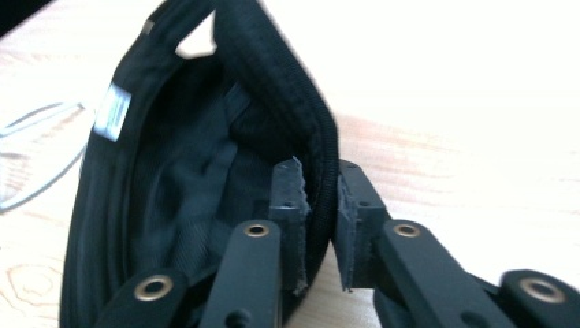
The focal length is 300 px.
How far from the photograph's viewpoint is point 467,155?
0.566 ft

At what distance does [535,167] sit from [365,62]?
138 mm

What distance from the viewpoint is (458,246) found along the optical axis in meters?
0.145

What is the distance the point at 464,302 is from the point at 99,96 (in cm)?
35.9

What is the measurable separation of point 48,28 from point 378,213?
61.2 centimetres

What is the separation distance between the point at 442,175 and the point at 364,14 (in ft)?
0.623

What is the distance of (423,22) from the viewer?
255mm

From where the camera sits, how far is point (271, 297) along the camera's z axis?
0.167ft

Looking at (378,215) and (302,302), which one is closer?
(378,215)

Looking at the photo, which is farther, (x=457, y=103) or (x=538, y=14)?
(x=538, y=14)

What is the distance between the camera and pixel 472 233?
14.7 centimetres

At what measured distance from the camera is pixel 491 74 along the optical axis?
20.4cm

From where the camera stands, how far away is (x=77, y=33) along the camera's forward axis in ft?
1.405

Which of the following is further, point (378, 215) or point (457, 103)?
point (457, 103)

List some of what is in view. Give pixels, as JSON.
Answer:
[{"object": "cap", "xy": [185, 185]}]

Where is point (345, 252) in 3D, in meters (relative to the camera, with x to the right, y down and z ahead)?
(0.015, 0.024, 0.081)

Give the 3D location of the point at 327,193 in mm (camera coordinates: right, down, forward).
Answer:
(12, 9, 93)

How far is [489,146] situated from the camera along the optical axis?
17.2 cm
